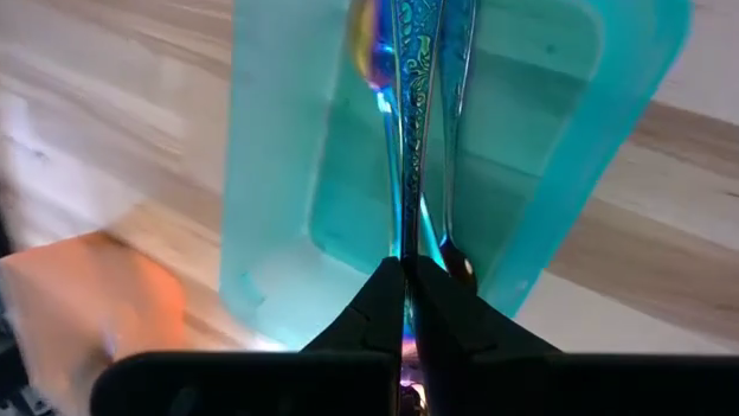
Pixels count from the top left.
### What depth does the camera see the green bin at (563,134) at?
Somewhere near 15.7 cm.

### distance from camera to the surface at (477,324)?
I'd say 6.7 cm.

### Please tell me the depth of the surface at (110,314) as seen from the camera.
26.7 cm from the camera.

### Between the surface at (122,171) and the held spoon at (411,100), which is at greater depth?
The surface at (122,171).

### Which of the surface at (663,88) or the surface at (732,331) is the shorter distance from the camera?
The surface at (663,88) is closer.

